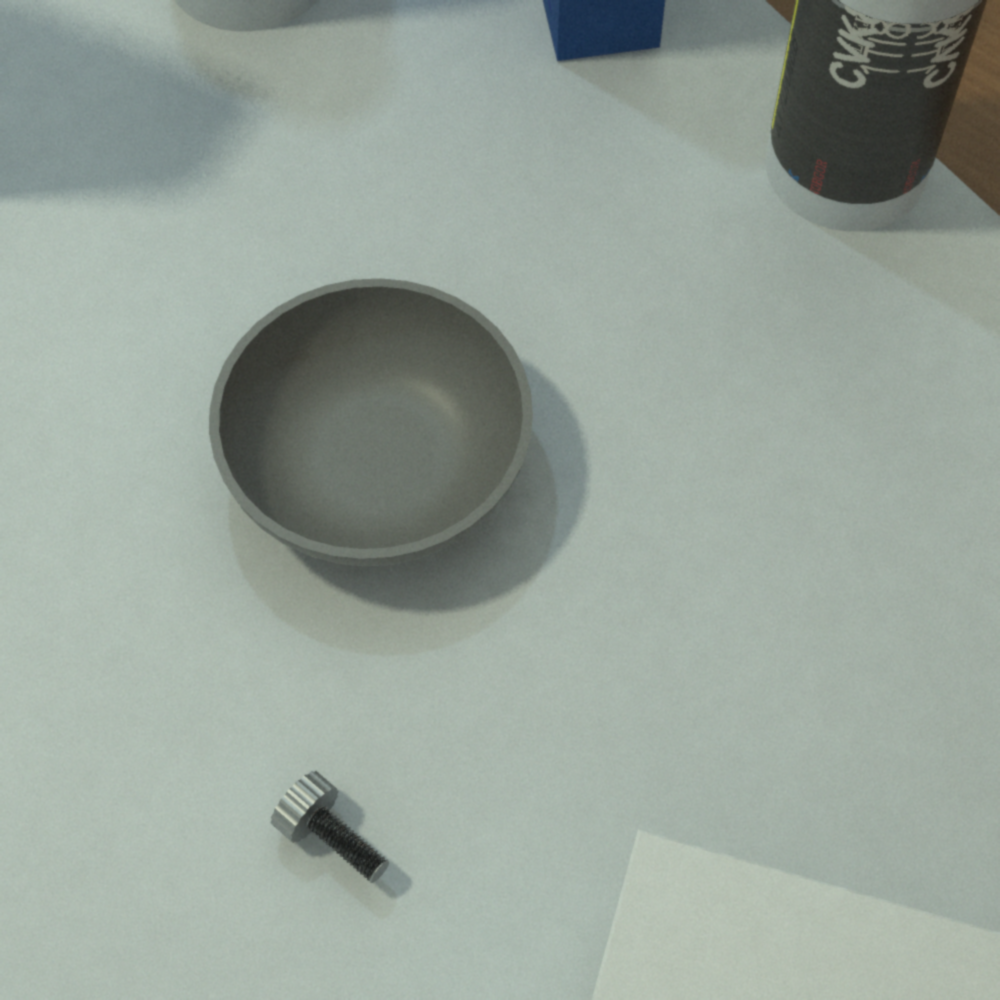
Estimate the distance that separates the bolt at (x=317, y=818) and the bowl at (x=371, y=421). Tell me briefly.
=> It comes to 132 mm.
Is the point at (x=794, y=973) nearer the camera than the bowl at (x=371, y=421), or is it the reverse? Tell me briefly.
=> Should be the point at (x=794, y=973).
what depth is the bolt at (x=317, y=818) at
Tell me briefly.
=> About 511 mm.
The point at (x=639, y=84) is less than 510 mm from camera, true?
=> Nope
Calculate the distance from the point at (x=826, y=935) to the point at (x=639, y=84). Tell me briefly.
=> Somewhere around 315 mm.
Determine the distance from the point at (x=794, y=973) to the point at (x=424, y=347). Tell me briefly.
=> roughly 228 mm
